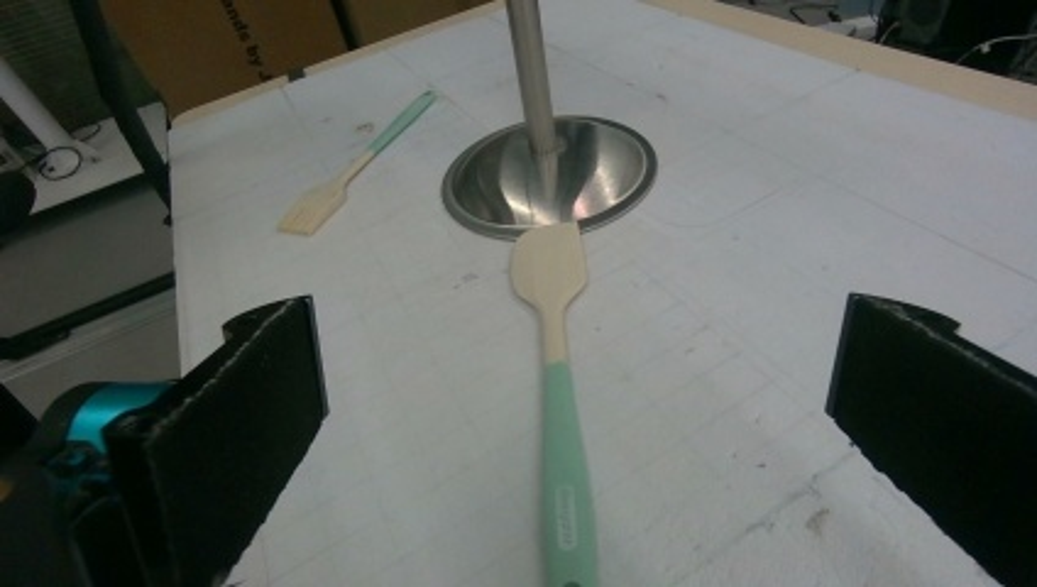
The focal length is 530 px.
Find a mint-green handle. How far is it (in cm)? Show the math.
Location: (571, 536)
Edge pixels: (543, 476), (587, 473)
Span in pixels = sqrt((587 - 543)^2 + (476 - 473)^2) = 44 px
Physical span: about 1.7 cm
Distance from the camera = focal length * physical span / span in pixels = 530 * 1.7 / 44 = 20.5 cm
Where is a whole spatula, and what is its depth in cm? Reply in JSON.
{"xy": [549, 262], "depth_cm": 29.5}
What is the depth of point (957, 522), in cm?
6.8
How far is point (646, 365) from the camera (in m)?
0.239
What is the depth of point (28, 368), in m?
1.206
